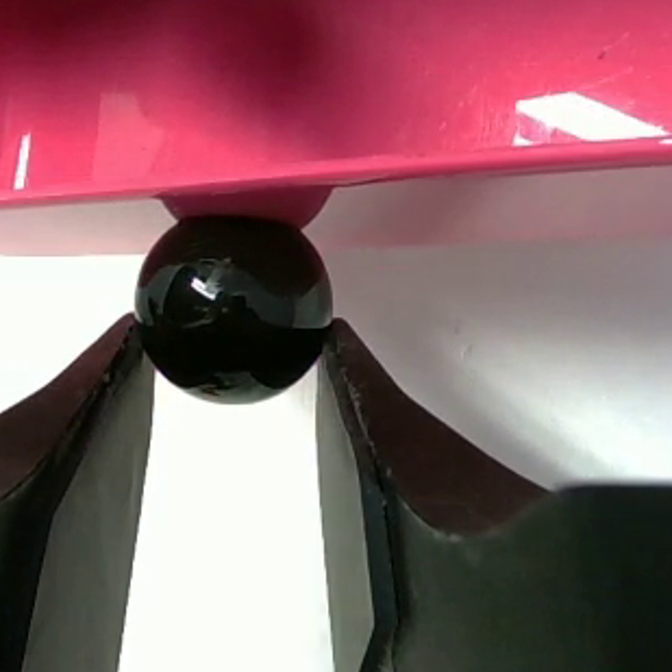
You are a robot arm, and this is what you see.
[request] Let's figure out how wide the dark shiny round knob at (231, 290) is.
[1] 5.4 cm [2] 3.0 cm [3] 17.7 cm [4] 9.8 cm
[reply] 2
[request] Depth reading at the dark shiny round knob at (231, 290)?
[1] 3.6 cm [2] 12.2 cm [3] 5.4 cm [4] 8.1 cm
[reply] 2
